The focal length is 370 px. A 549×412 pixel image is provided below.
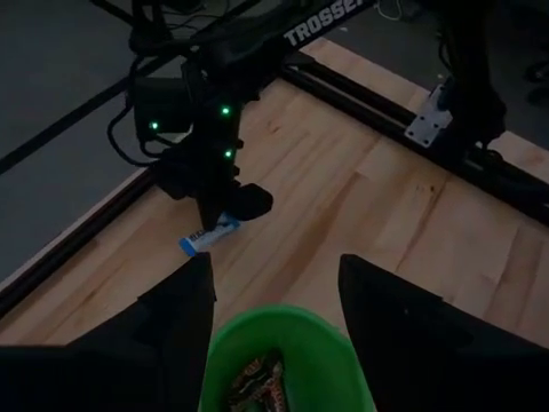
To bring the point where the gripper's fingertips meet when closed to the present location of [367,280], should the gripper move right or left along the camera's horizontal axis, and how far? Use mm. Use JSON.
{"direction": "right", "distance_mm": 20}

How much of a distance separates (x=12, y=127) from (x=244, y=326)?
183.9cm

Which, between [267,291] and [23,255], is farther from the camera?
[23,255]

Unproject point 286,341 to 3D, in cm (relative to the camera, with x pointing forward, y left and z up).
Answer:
(41.6, -1.3, -15.2)

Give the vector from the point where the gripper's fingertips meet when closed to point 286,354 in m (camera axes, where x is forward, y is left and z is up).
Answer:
(0.321, -0.011, -0.152)

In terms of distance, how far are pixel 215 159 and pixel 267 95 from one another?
0.336 metres

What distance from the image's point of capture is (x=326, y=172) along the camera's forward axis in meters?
0.663

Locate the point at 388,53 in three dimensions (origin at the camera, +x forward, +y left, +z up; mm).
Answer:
(2428, -723, 979)

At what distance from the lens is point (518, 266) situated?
2.024ft

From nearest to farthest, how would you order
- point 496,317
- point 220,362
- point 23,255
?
point 220,362 → point 496,317 → point 23,255

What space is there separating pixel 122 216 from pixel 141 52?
6.006ft

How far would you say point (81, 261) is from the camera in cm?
50.8

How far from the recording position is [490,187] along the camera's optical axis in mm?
687

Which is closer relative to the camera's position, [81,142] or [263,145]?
[263,145]

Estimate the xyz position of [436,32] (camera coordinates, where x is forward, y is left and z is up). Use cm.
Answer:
(263.5, -111.1, 119.7)

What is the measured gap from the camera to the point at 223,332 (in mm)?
359

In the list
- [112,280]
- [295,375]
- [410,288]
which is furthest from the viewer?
[112,280]

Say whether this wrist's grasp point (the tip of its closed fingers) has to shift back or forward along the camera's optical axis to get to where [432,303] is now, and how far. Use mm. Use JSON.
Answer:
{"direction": "back", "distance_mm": 33}

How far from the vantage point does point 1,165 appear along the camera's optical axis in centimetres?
154.3

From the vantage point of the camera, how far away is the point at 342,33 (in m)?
2.471

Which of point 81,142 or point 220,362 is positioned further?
point 81,142

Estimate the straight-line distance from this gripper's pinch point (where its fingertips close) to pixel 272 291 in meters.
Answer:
0.433

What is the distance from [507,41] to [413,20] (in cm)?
65.8

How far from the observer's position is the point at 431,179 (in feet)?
2.264

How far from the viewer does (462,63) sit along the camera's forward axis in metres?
0.511

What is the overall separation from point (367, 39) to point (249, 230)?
2.304 m

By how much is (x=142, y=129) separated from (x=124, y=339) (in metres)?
0.395
